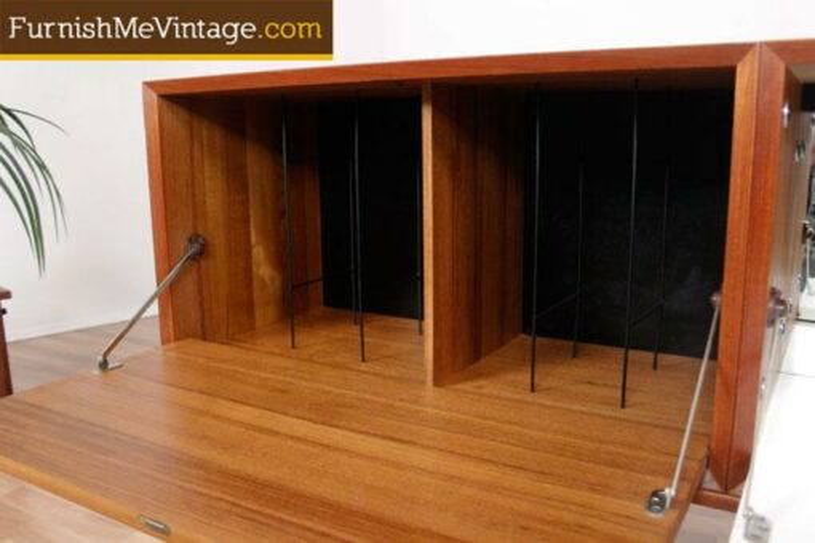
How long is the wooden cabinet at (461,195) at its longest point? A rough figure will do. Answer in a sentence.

Lengthwise, the wooden cabinet at (461,195) comes in at around 0.8 m.

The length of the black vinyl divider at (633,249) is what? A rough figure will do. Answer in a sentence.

A ruler laid along the black vinyl divider at (633,249) would read about 0.4 m.

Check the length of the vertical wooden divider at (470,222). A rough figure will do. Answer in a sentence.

The true length of the vertical wooden divider at (470,222), not its pixel size, is 0.3 m.

